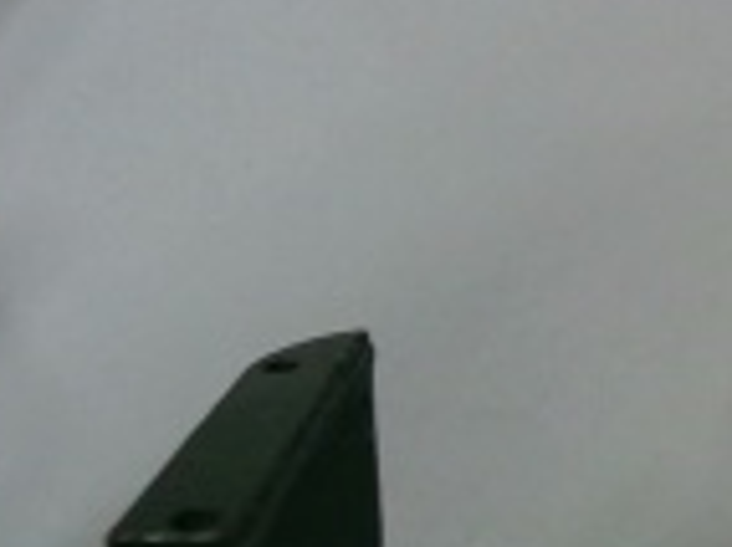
Looking through the camera, the surface at (586, 247) is about 6.9 inches away.
Looking through the camera, the surface at (130, 329) is about 7.1 inches away.
Looking through the camera, the surface at (509, 498) is about 6.0 inches away.
Looking through the camera, the surface at (540, 314) is about 6.7 inches away.
